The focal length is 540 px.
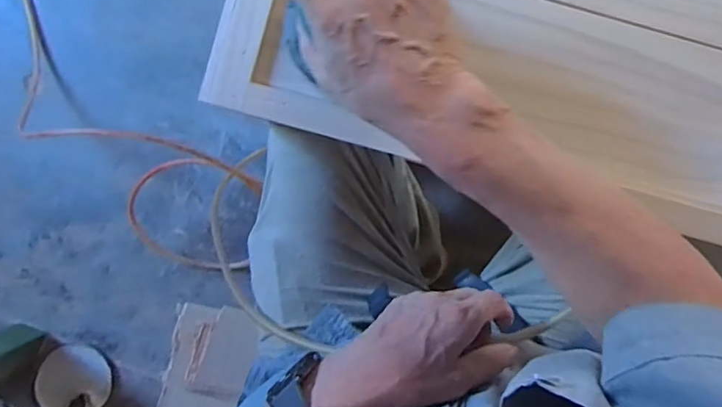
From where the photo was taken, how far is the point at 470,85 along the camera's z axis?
29.7 centimetres

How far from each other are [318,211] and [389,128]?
237mm

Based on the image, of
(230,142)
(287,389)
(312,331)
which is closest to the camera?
(287,389)

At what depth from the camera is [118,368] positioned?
3.205ft

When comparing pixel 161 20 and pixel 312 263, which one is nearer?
pixel 312 263

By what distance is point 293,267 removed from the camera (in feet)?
1.78

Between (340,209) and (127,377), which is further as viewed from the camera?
(127,377)

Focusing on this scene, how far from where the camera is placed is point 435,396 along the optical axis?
377 mm

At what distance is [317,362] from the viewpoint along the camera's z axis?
39.5 cm

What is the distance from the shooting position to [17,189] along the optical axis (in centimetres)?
98.6

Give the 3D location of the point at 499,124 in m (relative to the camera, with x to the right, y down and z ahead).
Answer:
(0.078, -0.044, 0.293)

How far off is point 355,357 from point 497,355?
0.10 metres

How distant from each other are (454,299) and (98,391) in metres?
0.80

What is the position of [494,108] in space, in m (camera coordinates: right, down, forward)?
(0.076, -0.054, 0.294)

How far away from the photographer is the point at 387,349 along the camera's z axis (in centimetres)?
37.9

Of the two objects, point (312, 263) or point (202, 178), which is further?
point (202, 178)

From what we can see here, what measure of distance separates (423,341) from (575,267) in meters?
0.12

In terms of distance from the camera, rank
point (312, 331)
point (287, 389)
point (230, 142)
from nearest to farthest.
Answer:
point (287, 389) < point (312, 331) < point (230, 142)

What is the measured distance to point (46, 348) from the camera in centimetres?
98.7

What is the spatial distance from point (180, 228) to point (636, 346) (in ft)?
2.68

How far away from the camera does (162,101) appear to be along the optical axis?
0.93 m

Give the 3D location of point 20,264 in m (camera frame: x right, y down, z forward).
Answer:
(-0.572, 0.099, 0.968)

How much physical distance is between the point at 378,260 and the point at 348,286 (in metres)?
0.04
